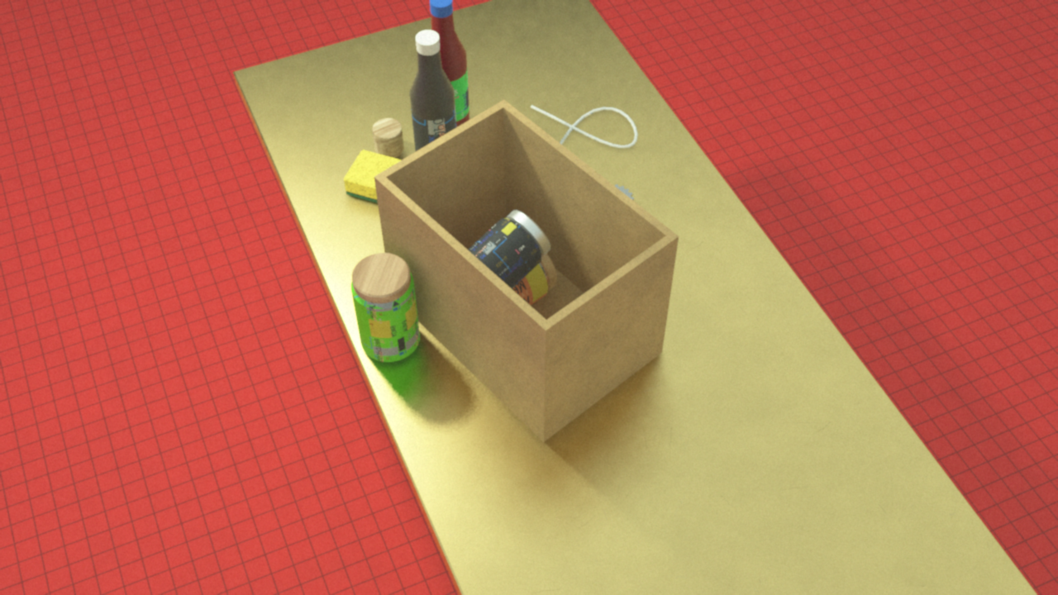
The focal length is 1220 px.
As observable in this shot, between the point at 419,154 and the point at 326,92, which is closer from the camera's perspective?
the point at 419,154

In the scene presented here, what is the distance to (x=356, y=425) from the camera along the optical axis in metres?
2.25

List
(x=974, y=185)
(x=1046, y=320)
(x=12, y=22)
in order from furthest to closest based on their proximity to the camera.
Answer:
(x=12, y=22) > (x=974, y=185) > (x=1046, y=320)

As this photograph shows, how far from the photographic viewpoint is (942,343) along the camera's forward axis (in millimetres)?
2370

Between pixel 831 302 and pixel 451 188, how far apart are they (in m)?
1.16

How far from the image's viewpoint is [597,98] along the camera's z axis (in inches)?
72.08

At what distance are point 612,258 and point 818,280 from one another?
1096 millimetres

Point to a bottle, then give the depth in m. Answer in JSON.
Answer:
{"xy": [431, 93], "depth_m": 1.606}

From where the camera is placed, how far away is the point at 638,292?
4.536 ft

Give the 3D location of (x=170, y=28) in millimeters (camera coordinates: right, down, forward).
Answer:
(-870, -654, 2966)

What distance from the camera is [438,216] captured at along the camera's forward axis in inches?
60.79

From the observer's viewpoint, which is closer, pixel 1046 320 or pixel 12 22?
pixel 1046 320

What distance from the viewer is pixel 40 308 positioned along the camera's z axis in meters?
2.42

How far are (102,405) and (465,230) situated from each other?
1.02 metres

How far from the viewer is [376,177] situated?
142.2 cm

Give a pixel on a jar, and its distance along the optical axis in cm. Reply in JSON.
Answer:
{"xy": [385, 307], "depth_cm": 143.7}

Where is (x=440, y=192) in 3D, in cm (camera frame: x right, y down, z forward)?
(-11.0, -13.0, 151.5)

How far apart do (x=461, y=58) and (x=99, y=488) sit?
3.512ft

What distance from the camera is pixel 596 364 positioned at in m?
1.42
